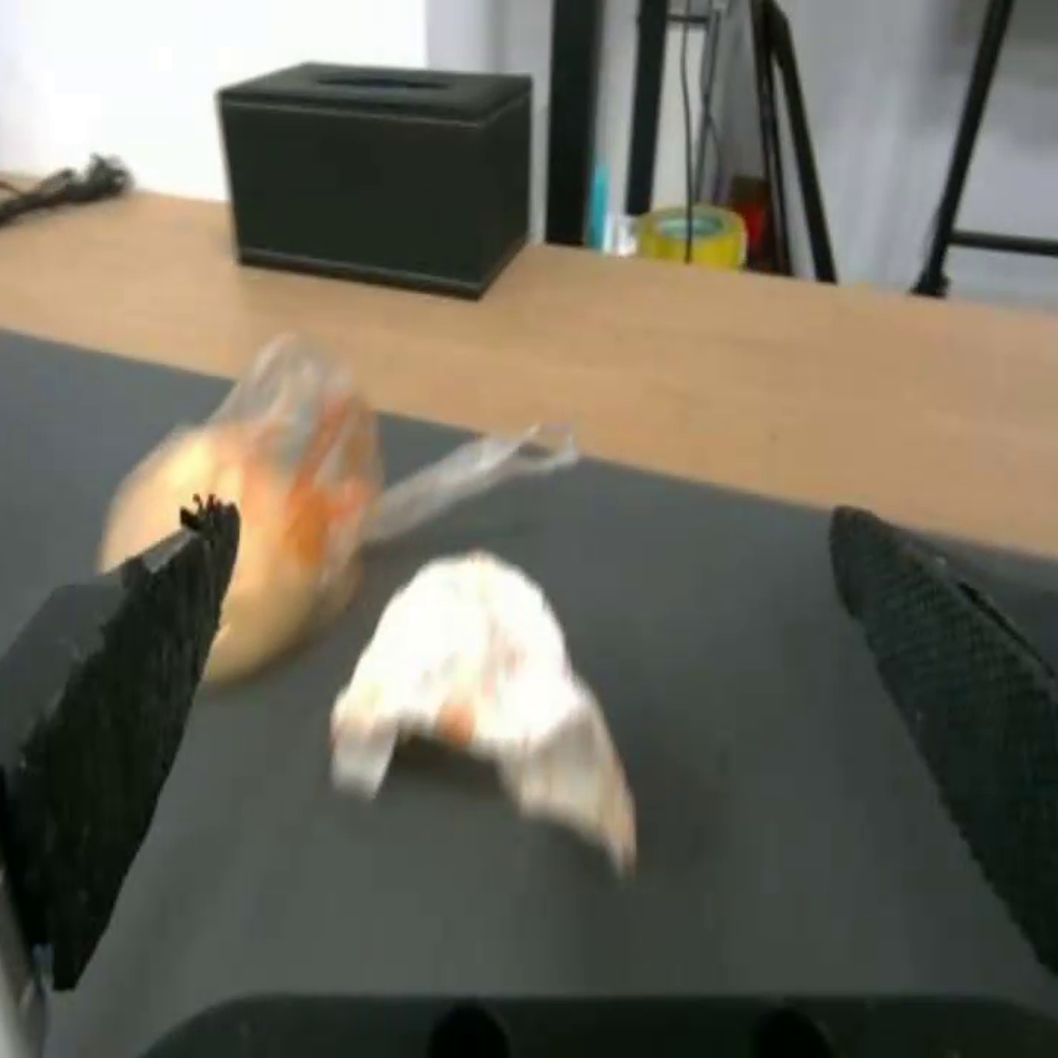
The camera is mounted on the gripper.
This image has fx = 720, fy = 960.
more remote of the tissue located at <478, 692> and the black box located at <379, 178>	black box
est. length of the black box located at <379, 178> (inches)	8.7
